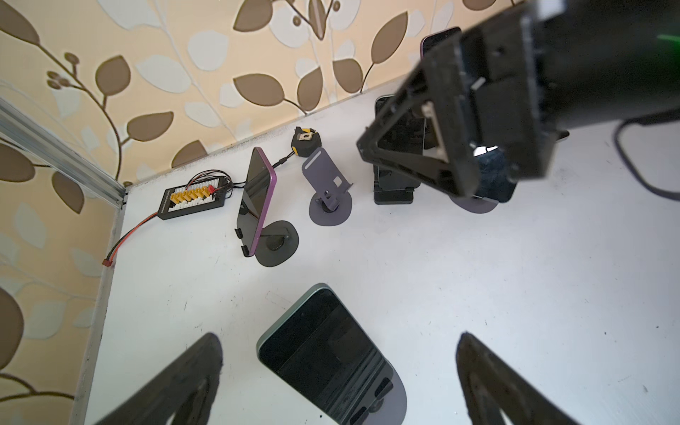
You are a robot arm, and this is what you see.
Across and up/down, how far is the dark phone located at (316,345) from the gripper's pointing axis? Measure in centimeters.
1.7 left and 9.1 down
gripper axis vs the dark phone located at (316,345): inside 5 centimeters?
no
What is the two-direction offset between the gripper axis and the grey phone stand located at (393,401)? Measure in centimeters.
6.8 right and 23.5 down
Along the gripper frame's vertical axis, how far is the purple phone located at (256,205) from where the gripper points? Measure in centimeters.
5.4 down
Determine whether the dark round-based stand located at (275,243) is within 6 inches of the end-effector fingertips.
no
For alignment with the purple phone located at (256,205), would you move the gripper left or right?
left
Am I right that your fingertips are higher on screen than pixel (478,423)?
yes
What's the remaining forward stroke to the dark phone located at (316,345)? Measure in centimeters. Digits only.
6.7
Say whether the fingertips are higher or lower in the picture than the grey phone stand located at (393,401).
higher
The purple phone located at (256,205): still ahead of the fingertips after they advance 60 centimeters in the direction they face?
no
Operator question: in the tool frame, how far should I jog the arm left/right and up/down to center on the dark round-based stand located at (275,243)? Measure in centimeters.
11.0 left and 15.0 down
